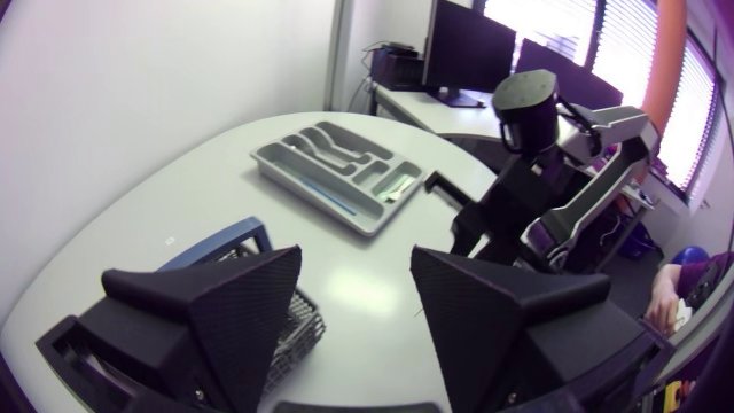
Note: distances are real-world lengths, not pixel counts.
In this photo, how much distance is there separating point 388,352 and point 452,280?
0.326 metres

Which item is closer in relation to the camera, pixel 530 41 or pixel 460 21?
pixel 460 21

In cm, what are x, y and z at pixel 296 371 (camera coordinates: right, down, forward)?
(-8.0, 24.8, 28.1)

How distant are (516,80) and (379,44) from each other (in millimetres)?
1559

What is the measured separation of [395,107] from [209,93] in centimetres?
91.1

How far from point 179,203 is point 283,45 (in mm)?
731

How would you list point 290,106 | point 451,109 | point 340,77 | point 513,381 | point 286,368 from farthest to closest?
point 451,109 → point 290,106 → point 340,77 → point 286,368 → point 513,381

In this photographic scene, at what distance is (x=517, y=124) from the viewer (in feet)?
0.602

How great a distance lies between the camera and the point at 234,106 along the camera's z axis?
802 mm

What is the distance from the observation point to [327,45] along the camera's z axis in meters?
1.163

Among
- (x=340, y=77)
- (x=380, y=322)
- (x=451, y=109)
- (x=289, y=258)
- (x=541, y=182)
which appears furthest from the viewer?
(x=451, y=109)

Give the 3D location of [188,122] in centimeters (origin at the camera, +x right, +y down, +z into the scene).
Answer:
(-50.3, -19.6, 64.8)

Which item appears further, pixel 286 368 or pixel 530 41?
pixel 530 41

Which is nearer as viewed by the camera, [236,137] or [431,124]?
[236,137]

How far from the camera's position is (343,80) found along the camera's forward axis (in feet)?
3.113

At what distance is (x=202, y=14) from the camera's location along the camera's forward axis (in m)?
0.518

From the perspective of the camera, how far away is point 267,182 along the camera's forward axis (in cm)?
59.5

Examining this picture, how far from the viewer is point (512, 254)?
0.197 meters

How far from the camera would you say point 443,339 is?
0.073 meters

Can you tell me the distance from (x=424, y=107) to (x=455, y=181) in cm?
62.2

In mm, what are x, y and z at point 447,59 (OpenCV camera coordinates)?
(450, -629, 1110)

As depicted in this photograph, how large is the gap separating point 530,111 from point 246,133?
797 millimetres

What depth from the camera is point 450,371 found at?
65 mm
